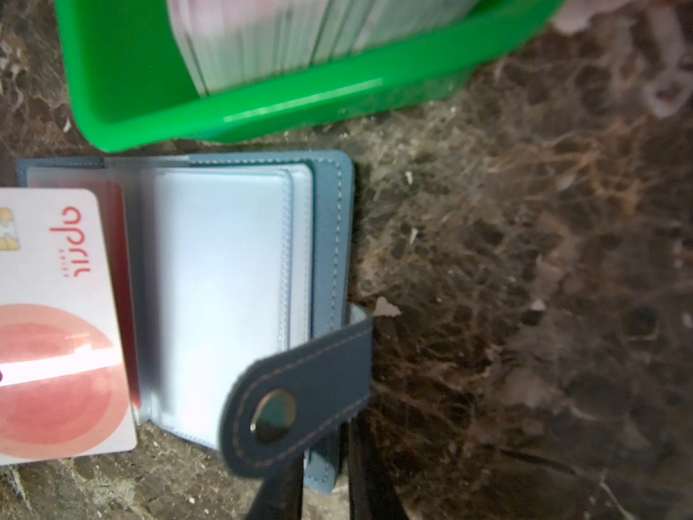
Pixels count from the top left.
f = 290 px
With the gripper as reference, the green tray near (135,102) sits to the left.
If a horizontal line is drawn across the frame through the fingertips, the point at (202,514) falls below it.
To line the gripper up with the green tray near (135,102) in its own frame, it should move 4.8 centimeters left and 9.0 centimeters up.
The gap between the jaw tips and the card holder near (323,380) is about 4.0 centimeters.
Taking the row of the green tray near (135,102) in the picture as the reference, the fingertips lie below it.
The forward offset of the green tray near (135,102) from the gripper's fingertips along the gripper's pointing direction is 2.0 centimeters.
